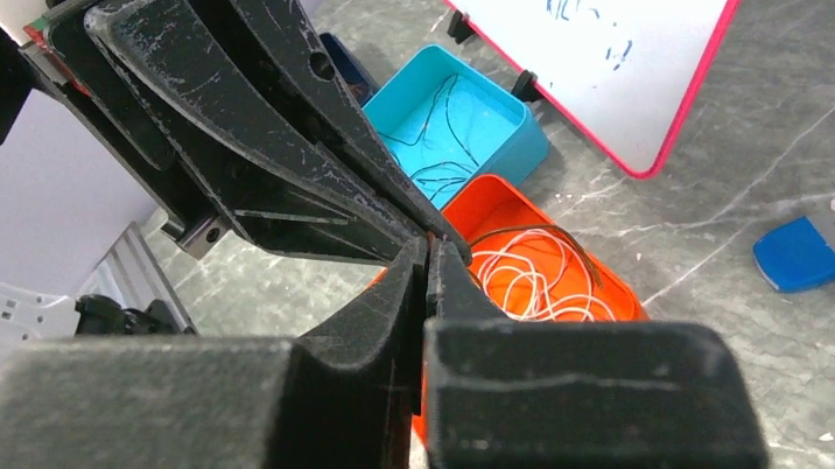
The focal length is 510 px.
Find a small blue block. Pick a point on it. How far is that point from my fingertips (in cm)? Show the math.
Where the fingertips would meet: at (433, 250), depth ≈ 14.9 cm
Small blue block: at (806, 256), depth ≈ 33.5 cm
Ahead = object depth - fingertip depth = 33.5 - 14.9 = 18.6 cm
Right of the fingertips ≈ 24.2 cm
Down from the fingertips ≈ 2.8 cm
Distance = √(ahead² + right² + down²) = √(18.6² + 24.2² + 2.8²) = 30.7 cm
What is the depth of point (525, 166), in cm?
48.2
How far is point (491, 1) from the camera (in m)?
0.539
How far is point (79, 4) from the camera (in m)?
0.118
